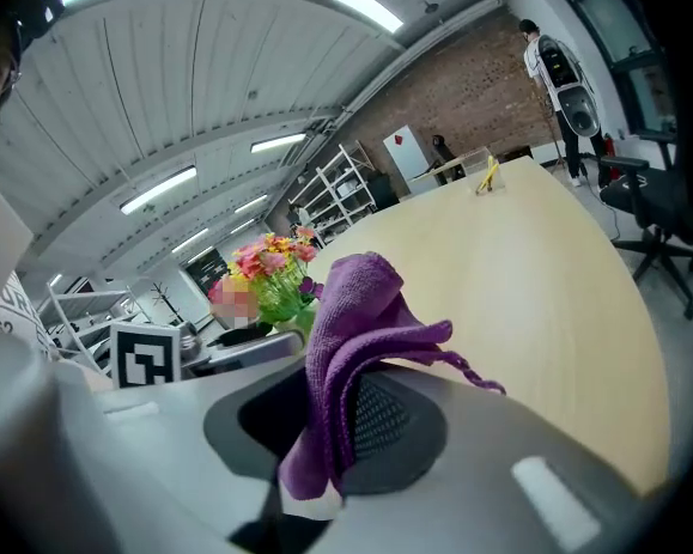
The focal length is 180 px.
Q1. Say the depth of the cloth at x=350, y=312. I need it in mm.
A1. 87 millimeters.

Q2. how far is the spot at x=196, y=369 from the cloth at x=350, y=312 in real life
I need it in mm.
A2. 149 millimeters.

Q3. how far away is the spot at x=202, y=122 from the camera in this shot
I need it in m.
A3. 1.481 meters.

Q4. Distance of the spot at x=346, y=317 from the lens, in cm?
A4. 8.7 centimeters.

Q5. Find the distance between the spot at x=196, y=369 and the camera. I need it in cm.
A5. 11.9 centimeters.

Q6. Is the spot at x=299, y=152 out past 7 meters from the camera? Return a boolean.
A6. False

